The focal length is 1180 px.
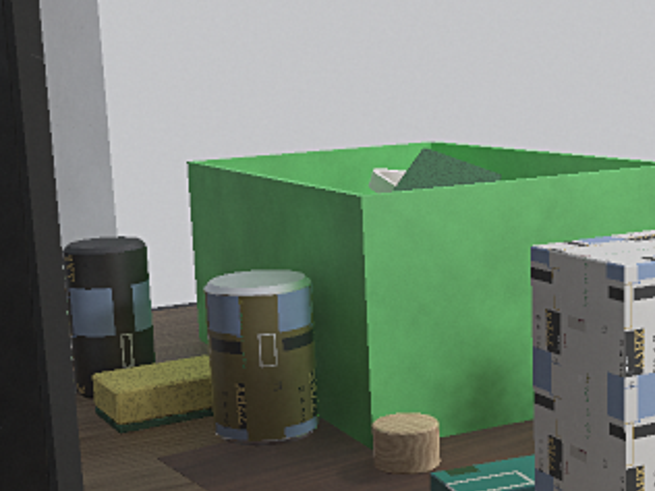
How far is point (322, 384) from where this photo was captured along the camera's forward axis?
85.2cm

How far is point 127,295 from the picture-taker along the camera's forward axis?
92.8 cm

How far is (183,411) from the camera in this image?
2.845ft

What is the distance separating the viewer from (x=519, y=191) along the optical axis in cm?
80.3

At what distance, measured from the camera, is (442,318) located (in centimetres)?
79.1

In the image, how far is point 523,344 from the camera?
0.82m

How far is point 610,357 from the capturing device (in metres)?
0.51

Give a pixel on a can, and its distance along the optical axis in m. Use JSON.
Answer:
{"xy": [108, 307], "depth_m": 0.923}

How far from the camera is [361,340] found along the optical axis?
0.78 meters

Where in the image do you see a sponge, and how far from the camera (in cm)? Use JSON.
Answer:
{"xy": [154, 394], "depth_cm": 85.5}

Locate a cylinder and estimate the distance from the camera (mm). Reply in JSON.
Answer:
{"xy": [407, 444], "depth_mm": 729}
